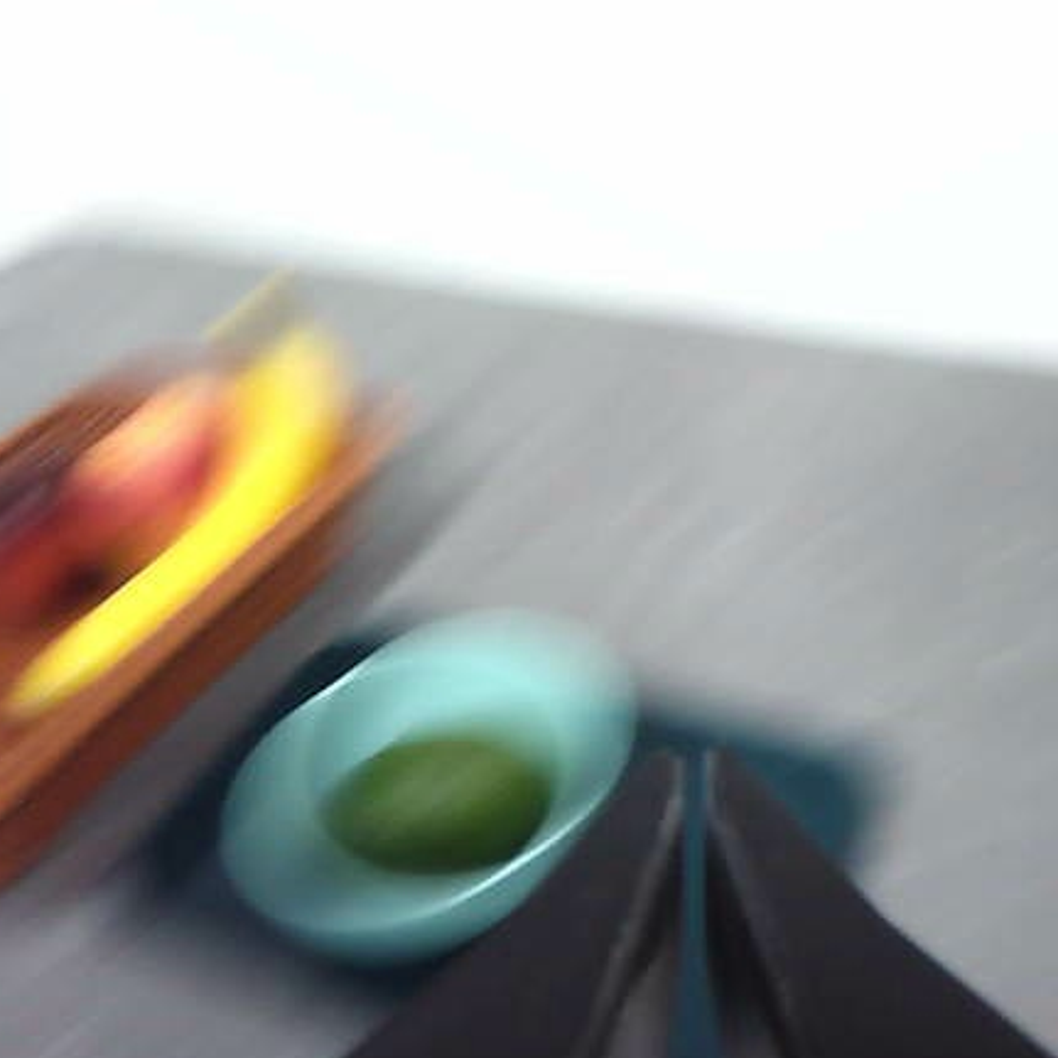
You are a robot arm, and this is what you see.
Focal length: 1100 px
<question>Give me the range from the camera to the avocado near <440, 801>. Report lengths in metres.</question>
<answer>0.389 m.</answer>
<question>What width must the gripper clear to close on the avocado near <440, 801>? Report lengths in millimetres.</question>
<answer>47 mm.</answer>
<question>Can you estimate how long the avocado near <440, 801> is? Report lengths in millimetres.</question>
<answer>82 mm.</answer>
